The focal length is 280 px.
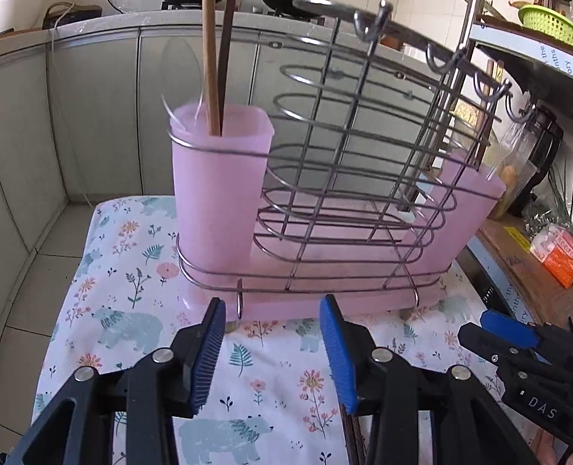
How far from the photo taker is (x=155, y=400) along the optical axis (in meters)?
0.054

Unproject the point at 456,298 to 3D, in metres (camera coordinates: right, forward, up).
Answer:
(0.220, 0.301, -0.084)

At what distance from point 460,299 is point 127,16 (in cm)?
106.9

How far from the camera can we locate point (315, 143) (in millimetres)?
1008

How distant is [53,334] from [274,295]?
20.6cm

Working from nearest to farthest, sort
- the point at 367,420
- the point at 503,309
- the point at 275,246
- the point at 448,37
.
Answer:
1. the point at 367,420
2. the point at 275,246
3. the point at 503,309
4. the point at 448,37

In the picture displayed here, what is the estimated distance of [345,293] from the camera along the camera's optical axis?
0.237 m

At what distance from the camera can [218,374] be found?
18.6 cm

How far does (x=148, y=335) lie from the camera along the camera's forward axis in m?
0.196

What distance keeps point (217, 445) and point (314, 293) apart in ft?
0.474

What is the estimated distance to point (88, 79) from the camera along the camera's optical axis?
644 millimetres

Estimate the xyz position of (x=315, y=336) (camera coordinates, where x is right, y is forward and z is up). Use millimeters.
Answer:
(26, 234, -93)

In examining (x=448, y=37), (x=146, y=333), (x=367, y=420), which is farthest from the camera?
(x=448, y=37)

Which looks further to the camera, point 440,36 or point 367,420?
point 440,36

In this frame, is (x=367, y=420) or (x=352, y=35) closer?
(x=367, y=420)

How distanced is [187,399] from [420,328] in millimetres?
272

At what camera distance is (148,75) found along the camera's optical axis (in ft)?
2.328

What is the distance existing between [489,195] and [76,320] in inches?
14.37

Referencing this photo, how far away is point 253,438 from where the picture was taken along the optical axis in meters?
0.153

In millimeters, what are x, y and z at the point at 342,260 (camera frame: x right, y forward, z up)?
(54, 259, -27)

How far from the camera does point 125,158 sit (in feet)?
2.886

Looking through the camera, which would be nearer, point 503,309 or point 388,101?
point 503,309

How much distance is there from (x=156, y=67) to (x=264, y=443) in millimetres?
961
